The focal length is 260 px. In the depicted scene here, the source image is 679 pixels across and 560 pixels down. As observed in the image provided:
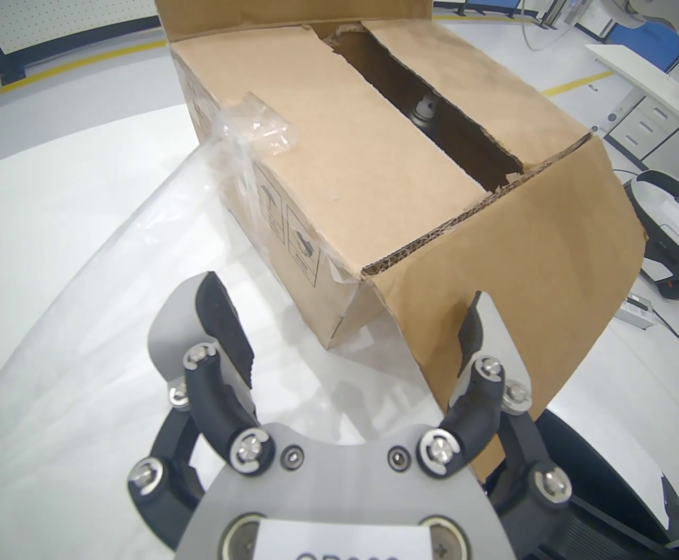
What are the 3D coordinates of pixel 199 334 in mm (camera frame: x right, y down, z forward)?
(-47, 17, 80)

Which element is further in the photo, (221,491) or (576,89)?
(576,89)

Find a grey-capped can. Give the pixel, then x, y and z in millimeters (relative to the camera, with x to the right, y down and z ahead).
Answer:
(425,108), at (88, -190, 274)

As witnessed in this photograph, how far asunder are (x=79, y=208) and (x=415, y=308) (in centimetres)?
39.0

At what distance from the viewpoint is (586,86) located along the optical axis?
2781 mm

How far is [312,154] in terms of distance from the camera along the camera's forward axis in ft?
0.48

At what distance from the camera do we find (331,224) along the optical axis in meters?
0.13

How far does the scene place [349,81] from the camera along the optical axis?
0.19 meters

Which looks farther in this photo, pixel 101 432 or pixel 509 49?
pixel 509 49

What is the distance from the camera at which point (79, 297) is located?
23.5 cm

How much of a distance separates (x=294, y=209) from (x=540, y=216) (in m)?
0.16

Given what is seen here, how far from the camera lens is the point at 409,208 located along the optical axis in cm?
14.3

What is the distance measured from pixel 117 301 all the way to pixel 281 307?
0.530ft

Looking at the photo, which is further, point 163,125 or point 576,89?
point 576,89

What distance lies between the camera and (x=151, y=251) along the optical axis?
26.8 centimetres

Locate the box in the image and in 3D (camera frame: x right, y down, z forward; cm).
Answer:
[372,185], at (1.5, -5.4, 14.5)

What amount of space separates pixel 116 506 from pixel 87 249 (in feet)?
0.81

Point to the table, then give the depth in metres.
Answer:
[79, 212], 0.273 metres

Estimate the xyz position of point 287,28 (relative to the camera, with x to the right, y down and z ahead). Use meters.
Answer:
(-0.053, -0.224, 0.212)

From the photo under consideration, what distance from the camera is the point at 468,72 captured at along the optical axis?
245 millimetres
